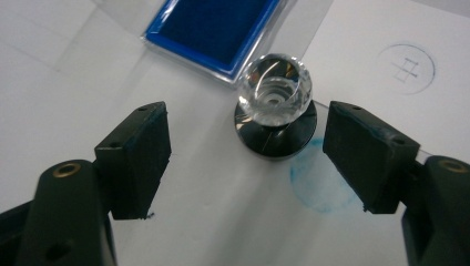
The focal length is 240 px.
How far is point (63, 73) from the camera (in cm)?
21.2
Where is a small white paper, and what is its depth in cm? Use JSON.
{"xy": [387, 57], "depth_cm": 17.5}
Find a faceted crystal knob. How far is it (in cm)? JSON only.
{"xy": [275, 82], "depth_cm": 11.9}
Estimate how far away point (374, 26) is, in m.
0.182
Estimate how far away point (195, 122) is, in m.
0.184
